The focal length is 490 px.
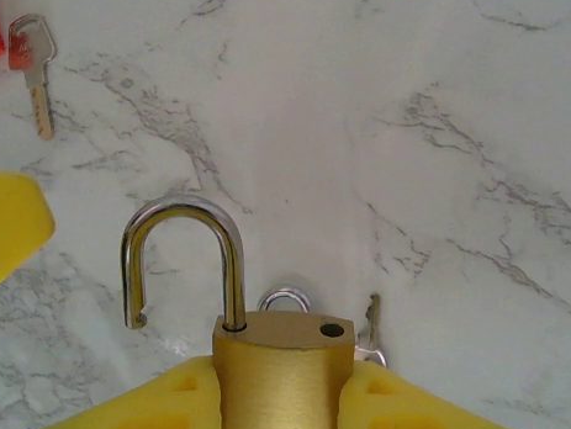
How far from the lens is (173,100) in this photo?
0.599 feet

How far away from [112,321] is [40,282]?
0.039 m

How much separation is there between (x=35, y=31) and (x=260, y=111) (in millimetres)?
108

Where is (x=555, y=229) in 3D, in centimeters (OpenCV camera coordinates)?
(8.1, 0.5, 14.7)

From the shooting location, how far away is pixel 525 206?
149 mm

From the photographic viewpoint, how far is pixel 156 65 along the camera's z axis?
18.4 centimetres

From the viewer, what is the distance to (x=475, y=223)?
15.4 centimetres

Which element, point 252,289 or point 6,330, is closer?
point 252,289

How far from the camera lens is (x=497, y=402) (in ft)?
0.503

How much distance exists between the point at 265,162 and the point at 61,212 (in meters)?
0.092

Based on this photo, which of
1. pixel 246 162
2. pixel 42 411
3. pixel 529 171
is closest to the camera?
pixel 529 171

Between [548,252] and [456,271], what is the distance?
0.089 feet

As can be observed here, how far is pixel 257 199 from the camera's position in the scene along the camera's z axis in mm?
174

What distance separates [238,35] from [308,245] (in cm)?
8.0

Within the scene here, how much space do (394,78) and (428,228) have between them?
1.99 inches

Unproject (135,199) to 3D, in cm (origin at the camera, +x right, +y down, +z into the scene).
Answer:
(-5.9, -0.6, 18.9)

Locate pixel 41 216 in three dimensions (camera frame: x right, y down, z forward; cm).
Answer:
(-5.6, 0.0, 11.0)

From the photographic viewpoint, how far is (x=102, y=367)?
0.195m

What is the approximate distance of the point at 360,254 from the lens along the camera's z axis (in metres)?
0.164

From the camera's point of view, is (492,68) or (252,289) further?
(252,289)

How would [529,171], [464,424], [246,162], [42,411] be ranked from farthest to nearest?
[42,411]
[246,162]
[529,171]
[464,424]

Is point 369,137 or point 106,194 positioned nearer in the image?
point 369,137

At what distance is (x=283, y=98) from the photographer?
17.0 centimetres
